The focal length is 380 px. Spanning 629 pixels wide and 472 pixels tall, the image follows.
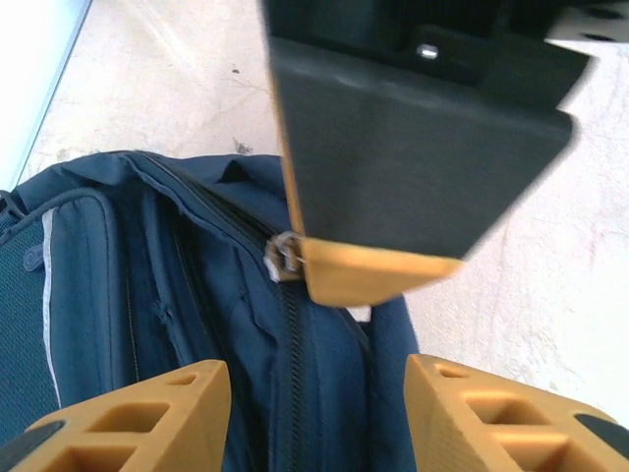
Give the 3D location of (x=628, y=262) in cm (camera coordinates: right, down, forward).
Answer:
(16.9, 1.5, 20.1)

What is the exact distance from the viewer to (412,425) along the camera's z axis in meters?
0.088

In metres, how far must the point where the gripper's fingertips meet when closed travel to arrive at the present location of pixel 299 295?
0.026

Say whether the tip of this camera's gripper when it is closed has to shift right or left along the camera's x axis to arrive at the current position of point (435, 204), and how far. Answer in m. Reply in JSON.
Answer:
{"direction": "right", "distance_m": 0.024}

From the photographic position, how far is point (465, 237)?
8.0cm

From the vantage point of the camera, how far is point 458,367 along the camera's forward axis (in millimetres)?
82

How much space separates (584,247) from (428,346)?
10.2 cm

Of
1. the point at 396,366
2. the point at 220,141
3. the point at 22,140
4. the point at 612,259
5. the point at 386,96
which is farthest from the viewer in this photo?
the point at 22,140

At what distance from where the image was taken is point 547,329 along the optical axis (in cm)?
20.2

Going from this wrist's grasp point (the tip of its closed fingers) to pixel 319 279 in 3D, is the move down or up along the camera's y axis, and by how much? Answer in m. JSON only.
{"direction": "up", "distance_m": 0.023}

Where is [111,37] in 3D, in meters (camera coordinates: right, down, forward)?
(-0.244, -0.240, 0.465)

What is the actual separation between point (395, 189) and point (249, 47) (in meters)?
0.351

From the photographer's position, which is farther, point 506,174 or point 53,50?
point 53,50

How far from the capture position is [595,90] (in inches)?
9.49

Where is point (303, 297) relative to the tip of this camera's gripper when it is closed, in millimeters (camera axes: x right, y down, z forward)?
(-3, -15, 20)

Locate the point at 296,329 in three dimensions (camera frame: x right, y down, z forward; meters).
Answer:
(-0.004, 0.029, 0.115)

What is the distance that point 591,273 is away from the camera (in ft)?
0.671

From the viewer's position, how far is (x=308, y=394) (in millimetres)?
119

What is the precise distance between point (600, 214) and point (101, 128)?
1.439 feet

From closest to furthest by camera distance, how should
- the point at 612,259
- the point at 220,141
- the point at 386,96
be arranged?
the point at 386,96 → the point at 612,259 → the point at 220,141

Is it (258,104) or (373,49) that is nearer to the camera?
(373,49)

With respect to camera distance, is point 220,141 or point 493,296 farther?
point 220,141

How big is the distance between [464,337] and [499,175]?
0.166 metres

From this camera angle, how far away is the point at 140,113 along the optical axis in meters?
0.388

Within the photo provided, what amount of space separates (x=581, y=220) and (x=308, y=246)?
0.208 meters

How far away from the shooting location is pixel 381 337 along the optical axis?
139 mm

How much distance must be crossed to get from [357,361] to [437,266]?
66 mm
